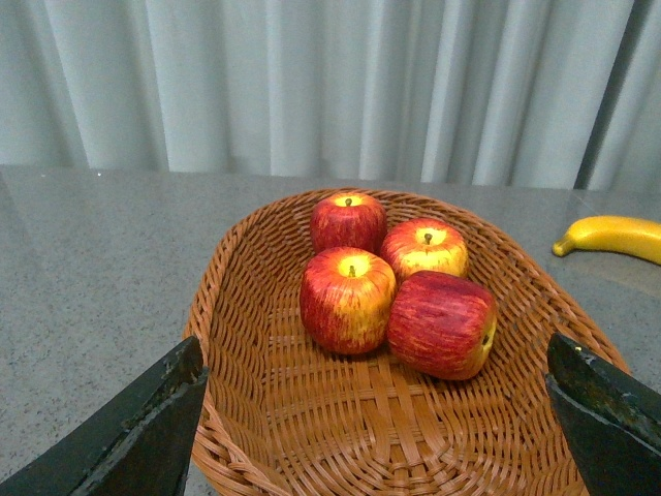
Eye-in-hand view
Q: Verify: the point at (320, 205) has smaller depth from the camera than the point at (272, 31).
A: yes
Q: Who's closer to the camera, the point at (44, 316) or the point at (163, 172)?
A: the point at (44, 316)
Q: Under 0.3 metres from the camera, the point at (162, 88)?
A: no
